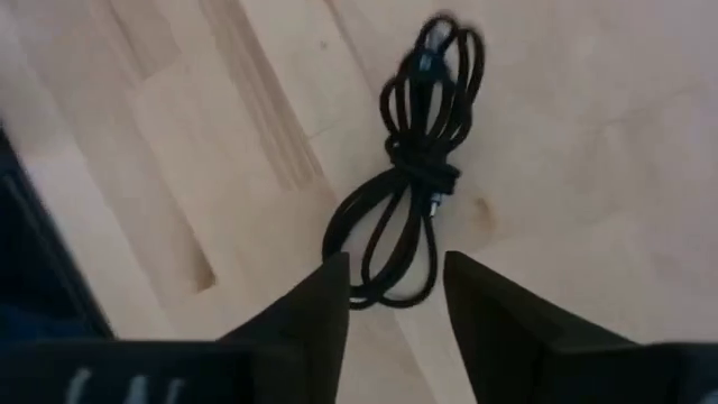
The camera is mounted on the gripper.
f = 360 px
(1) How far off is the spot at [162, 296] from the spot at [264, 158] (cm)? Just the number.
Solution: 11.4
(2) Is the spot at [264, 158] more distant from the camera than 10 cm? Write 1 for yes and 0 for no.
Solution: 1
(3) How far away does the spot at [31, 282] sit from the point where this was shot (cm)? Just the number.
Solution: 24.7
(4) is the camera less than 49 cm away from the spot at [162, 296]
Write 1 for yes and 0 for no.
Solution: 1
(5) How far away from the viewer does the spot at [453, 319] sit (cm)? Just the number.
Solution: 9.7
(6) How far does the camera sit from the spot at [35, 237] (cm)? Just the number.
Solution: 24.1
